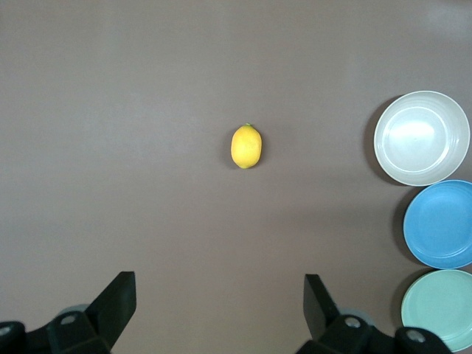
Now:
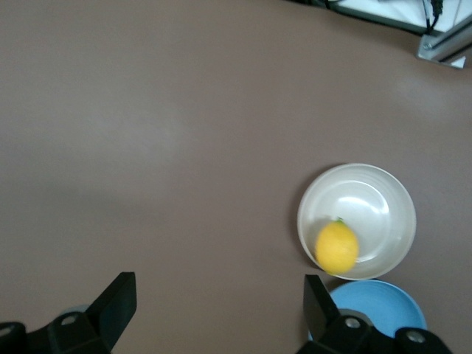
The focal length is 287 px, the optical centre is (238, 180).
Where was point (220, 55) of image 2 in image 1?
[276, 35]
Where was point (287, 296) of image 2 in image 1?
[377, 212]
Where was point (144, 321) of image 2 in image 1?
[271, 261]
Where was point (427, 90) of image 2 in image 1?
[456, 13]
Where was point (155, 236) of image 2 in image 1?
[263, 194]
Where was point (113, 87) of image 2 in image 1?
[197, 86]
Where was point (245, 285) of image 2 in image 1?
[342, 213]
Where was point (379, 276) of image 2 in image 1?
[448, 177]
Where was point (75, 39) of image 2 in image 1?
[155, 56]
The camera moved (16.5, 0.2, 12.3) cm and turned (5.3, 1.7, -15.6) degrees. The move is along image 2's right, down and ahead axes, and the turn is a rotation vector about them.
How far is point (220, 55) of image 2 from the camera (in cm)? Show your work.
In image 1: (276, 35)
Lens distortion: small
Corrected for the turn = (276, 35) rotated by (-5.3, -1.7, 15.6) degrees = (299, 81)
Parallax in x = 299 - 220 = 79 px
Pixels from centre = 299 - 238 = 61 px
Depth = (focal length × move right - pixels from centre × move ahead) / parallax = (287 × 16.5 - 61 × 12.3) / 79 = (4735.5 - 750.3) / 79 = 3985.2 / 79 = 50.4 cm
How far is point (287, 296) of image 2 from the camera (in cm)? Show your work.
In image 1: (377, 212)
Lens distortion: small
Corrected for the turn = (377, 212) rotated by (-5.3, -1.7, 15.6) degrees = (352, 274)
Parallax in x = 352 - 287 = 65 px
Pixels from centre = 352 - 238 = 114 px
Depth = (focal length × move right - pixels from centre × move ahead) / parallax = (287 × 16.5 - 114 × 12.3) / 65 = (4735.5 - 1402.2) / 65 = 3333.3 / 65 = 51.3 cm
